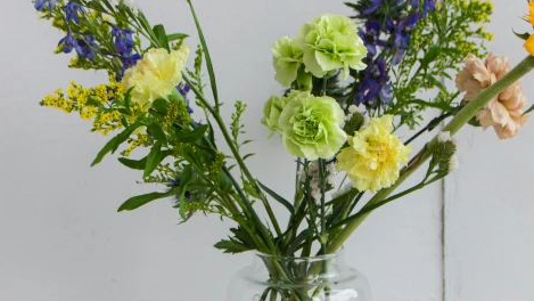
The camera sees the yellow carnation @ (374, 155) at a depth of 43.2 inches.
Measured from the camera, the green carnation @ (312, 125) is 42.8 inches away.
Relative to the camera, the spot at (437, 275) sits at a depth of 61.6 inches.
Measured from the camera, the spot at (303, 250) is 47.7 inches away.
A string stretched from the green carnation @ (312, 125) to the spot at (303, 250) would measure 6.4 inches.
